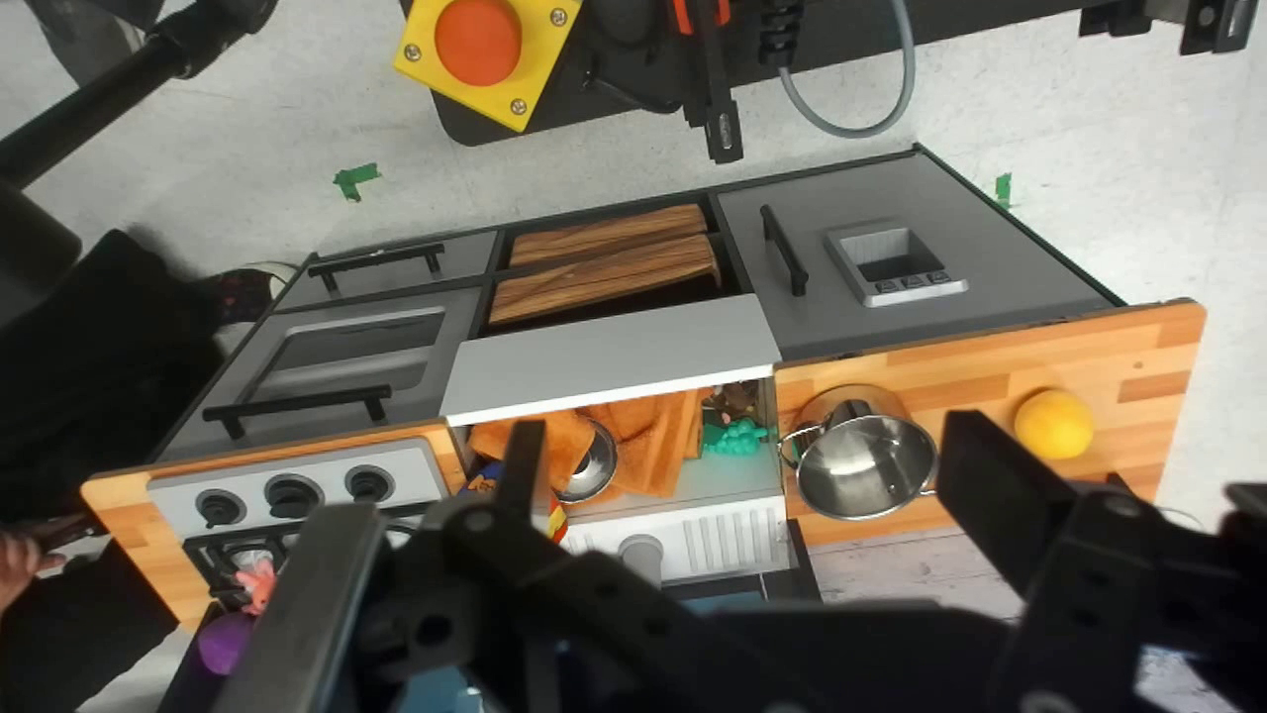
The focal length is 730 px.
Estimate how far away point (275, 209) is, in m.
1.22
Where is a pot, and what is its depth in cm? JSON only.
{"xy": [866, 469], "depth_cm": 75.7}
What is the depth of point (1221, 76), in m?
1.16
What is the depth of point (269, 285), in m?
1.24
